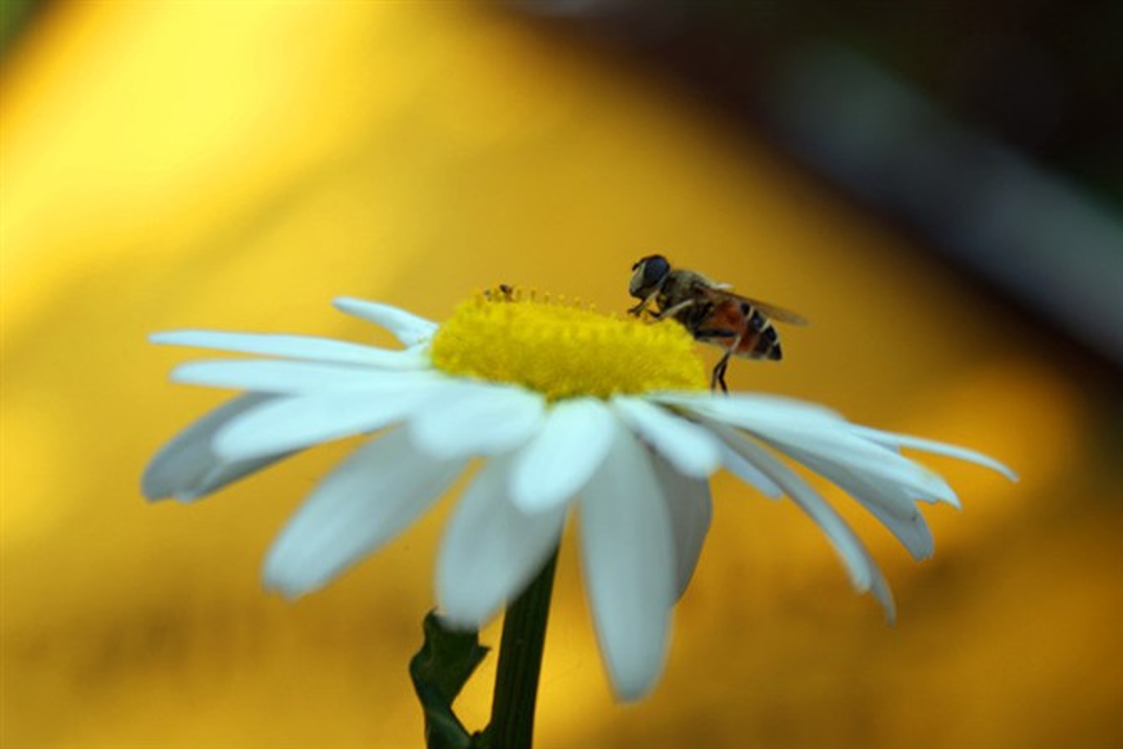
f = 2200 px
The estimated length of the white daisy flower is 5.6 centimeters.
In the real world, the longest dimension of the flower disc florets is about 2.0 centimeters.
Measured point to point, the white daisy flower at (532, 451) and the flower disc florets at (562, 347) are 2.0 centimeters apart.
